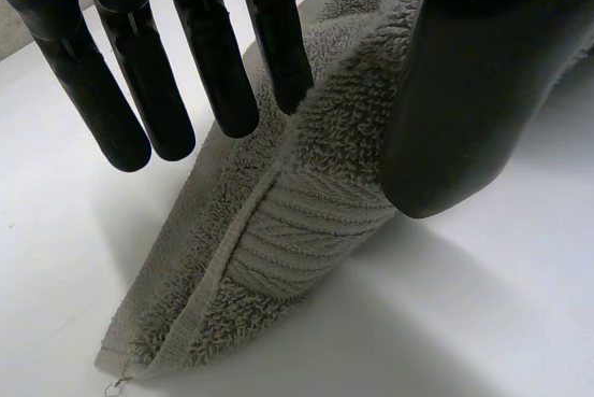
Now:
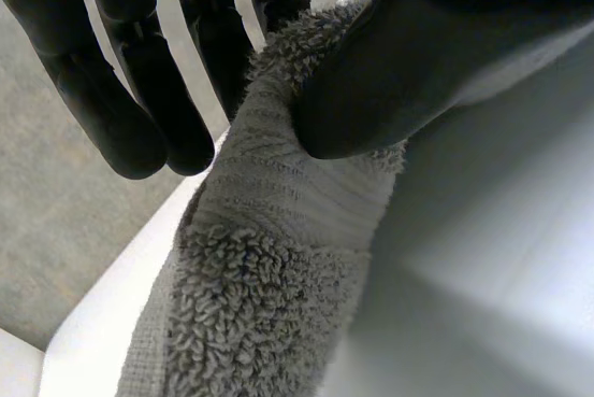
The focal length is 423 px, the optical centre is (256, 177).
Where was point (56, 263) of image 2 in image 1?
out of view
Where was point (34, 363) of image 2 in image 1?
out of view
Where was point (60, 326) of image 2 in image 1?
out of view
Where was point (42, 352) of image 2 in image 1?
out of view
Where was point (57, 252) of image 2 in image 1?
out of view
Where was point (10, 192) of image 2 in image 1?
out of view
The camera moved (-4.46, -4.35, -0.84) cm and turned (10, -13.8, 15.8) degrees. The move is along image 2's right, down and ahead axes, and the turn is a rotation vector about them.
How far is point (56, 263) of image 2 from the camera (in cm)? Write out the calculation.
Match in image 1: out of view, so can't triangulate
Depth ≈ 62.1 cm
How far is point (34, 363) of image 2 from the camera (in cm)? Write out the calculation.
Match in image 1: out of view, so can't triangulate
Depth ≈ 57.2 cm
